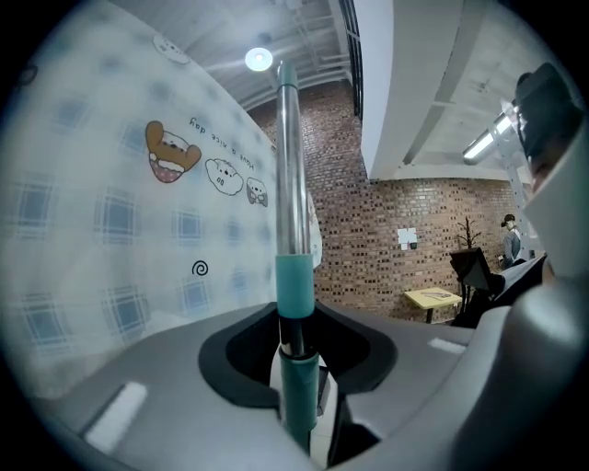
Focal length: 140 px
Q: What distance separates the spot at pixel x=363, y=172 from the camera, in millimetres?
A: around 2005 mm
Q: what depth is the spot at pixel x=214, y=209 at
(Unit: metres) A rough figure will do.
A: around 0.17 m
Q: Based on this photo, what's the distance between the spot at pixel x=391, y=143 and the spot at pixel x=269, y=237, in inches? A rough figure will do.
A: around 65 in
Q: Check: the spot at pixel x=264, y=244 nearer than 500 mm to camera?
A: yes
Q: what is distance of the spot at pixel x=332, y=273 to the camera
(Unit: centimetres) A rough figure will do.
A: around 210 cm
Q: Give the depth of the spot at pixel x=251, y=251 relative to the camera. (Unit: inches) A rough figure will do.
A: around 9 in
